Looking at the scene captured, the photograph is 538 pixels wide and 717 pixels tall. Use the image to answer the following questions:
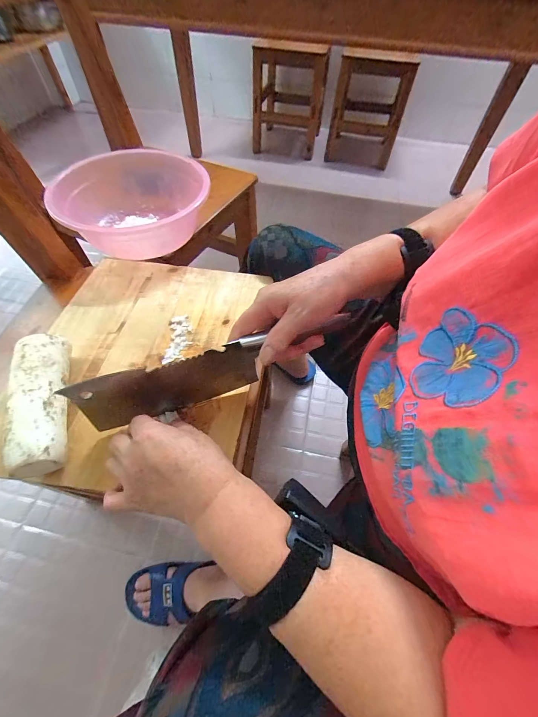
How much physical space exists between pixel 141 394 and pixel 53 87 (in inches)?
105.82

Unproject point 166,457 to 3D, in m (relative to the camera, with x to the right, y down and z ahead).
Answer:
(-0.087, 0.084, 0.244)

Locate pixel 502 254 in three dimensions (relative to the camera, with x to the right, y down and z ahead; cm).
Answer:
(14.8, -6.5, 18.8)

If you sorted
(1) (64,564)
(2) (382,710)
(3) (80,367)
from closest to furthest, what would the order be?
(2) (382,710)
(3) (80,367)
(1) (64,564)

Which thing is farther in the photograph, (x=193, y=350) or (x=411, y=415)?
(x=193, y=350)

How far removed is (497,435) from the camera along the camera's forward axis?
0.166m

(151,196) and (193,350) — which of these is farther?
(151,196)

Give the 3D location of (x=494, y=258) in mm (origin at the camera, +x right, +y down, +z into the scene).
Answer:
(146, -65, 192)

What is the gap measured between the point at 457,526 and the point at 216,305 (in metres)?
0.384

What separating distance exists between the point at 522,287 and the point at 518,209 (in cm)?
6.0

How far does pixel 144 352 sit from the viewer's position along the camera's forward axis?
40.2 cm

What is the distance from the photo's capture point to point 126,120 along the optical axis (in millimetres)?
1019

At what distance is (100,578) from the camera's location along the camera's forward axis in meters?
0.598

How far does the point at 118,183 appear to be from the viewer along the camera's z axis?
1.931 ft

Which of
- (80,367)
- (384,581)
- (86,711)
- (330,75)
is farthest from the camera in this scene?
(330,75)

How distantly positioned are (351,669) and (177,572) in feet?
1.668

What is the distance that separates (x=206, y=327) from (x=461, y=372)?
1.048ft

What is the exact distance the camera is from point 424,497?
193mm

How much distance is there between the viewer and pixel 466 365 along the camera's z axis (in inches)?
8.28

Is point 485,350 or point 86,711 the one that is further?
point 86,711

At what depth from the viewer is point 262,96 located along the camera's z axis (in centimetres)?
163.5

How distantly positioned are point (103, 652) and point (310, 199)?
1.783 meters

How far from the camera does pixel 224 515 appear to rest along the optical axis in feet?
0.726
